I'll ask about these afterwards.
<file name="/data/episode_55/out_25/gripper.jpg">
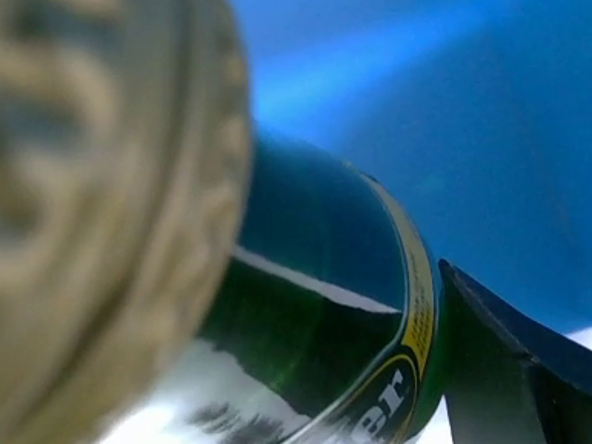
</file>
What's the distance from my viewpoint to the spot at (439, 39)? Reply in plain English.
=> Approximately 20.7 centimetres.
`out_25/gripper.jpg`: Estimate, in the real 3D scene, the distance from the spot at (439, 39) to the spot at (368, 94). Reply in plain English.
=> 3.2 centimetres or so.
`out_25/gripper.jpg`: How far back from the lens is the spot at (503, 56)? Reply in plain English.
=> 19.8 centimetres, roughly.
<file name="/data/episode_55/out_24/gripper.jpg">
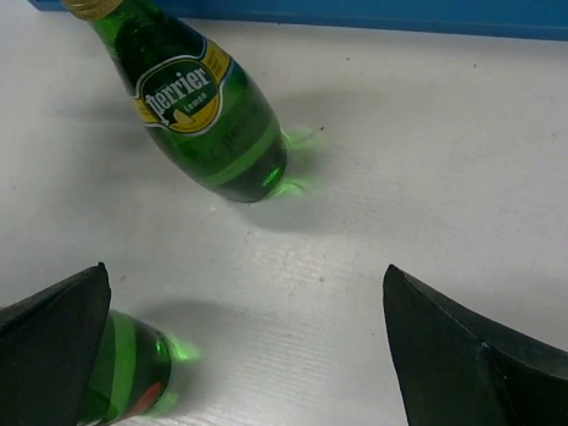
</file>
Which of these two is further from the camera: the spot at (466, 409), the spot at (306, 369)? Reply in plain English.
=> The spot at (306, 369) is the more distant one.
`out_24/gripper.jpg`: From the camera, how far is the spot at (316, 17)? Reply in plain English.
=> Depth: 36.1 centimetres.
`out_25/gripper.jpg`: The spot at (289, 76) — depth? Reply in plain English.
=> The depth is 21.3 centimetres.
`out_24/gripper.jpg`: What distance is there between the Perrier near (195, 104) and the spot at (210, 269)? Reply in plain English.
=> I'd say 13.3 centimetres.
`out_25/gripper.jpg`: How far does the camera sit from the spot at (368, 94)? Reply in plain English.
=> Depth: 20.8 centimetres.
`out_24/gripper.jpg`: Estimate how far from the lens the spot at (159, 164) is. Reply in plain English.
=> I'd say 36.6 centimetres.
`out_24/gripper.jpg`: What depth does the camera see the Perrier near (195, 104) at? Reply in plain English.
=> That's 22.9 centimetres.
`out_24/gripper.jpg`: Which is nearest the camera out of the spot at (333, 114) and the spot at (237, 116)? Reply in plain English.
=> That would be the spot at (237, 116).
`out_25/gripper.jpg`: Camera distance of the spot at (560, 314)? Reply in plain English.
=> Roughly 18.6 centimetres from the viewpoint.
